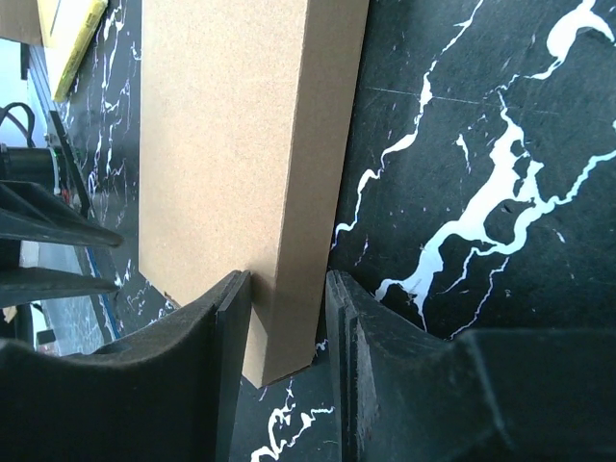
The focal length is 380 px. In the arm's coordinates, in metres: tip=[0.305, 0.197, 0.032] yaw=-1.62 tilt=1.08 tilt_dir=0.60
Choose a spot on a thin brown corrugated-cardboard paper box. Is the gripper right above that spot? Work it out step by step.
Thin brown corrugated-cardboard paper box: at (248, 81)
Spot straight below the gripper: (288, 277)
Error right in the picture ≈ -0.005 m
Error up in the picture ≈ 0.073 m
Picture right, in the arm's axes = (cos(yaw), sin(yaw)) = (cos(-1.62), sin(-1.62)) = (-0.049, -0.999)
Picture up, in the arm's axes = (-sin(yaw), cos(yaw)) = (0.999, -0.049)
Move = error right · picture right + error up · picture up = -0.005 · (-0.049, -0.999) + 0.073 · (0.999, -0.049) = (0.073, 0.001) m
Goal = tip + move = (0.305, 0.197) + (0.073, 0.001) = (0.378, 0.198) m
Length of the move = √(0.073² + 0.001²) = 0.073 m
Lined up (within 0.02 m)? 0.073 ≥ 0.02, so no
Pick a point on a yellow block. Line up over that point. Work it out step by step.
Yellow block: at (69, 21)
Spot straight below the gripper: (288, 277)
Error right in the picture ≈ -0.335 m
Error up in the picture ≈ 0.203 m
Picture right, in the arm's axes = (cos(yaw), sin(yaw)) = (cos(-1.62), sin(-1.62)) = (-0.049, -0.999)
Picture up, in the arm's axes = (-sin(yaw), cos(yaw)) = (0.999, -0.049)
Move = error right · picture right + error up · picture up = -0.335 · (-0.049, -0.999) + 0.203 · (0.999, -0.049) = (0.219, 0.325) m
Goal = tip + move = (0.305, 0.197) + (0.219, 0.325) = (0.524, 0.522) m
Length of the move = √(0.219² + 0.325²) = 0.392 m
Lined up to begin with (within 0.02 m)? 0.392 ≥ 0.02, so no
